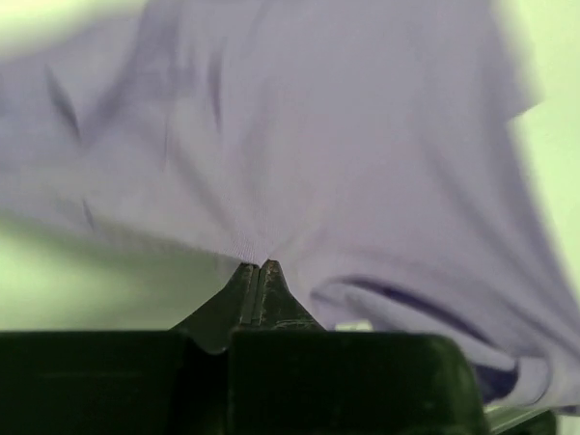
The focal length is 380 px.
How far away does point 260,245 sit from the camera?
0.28 m

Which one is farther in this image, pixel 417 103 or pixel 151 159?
pixel 417 103

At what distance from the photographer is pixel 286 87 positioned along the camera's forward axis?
0.29 meters

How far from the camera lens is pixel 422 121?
36.1 centimetres

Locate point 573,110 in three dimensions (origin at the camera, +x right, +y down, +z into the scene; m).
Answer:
(0.410, -0.155, 0.562)

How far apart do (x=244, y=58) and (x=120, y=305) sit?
19.6cm

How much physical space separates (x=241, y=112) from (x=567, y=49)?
1.737 ft

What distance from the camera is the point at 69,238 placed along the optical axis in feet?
0.78

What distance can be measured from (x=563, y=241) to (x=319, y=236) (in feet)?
1.49

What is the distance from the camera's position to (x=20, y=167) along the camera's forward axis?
0.725 feet

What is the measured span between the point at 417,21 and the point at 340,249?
0.23 m

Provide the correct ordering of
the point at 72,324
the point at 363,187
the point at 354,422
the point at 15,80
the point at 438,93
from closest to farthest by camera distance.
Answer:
the point at 354,422 → the point at 15,80 → the point at 72,324 → the point at 363,187 → the point at 438,93

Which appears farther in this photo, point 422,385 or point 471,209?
point 471,209

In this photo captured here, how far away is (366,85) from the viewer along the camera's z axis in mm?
328

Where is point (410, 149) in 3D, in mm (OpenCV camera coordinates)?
(111, -62, 354)

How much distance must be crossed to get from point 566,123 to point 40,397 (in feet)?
2.25

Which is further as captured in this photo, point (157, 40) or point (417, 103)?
point (417, 103)

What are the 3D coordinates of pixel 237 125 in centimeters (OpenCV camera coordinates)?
(-3.7, -6.5, 26.9)

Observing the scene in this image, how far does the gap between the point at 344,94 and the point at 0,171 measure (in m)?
0.25

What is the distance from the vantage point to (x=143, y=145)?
245 mm

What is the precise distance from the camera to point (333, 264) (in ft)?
1.02

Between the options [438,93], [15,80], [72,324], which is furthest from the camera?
[438,93]

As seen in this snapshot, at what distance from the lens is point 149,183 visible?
247 millimetres
